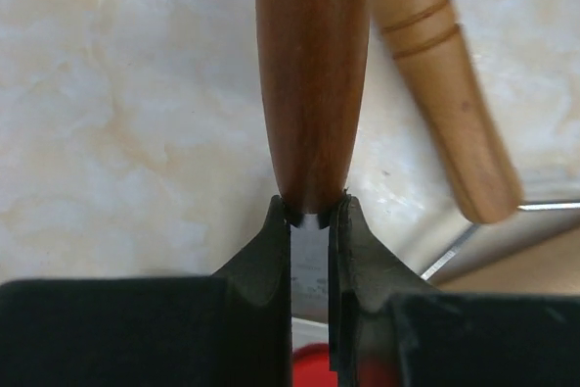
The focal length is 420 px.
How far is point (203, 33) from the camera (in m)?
0.174
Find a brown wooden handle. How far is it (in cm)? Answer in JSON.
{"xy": [311, 0], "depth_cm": 7.9}
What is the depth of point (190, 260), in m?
0.220
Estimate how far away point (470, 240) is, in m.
0.217
